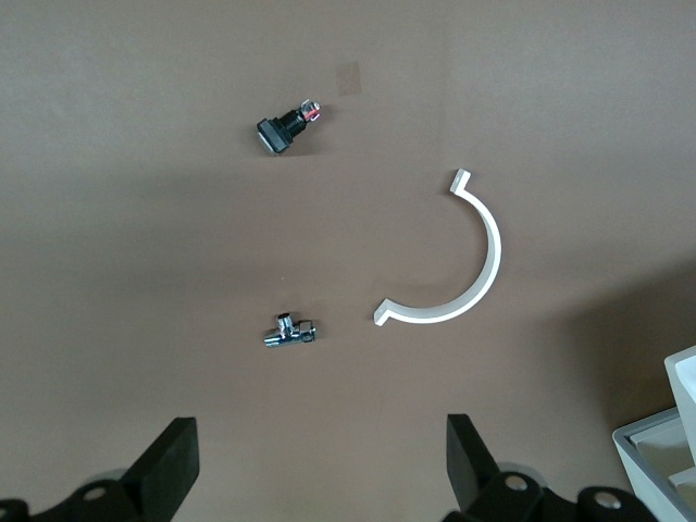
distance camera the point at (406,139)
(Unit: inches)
17.0 in

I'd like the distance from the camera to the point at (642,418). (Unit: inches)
21.6 in

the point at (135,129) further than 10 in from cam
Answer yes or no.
yes

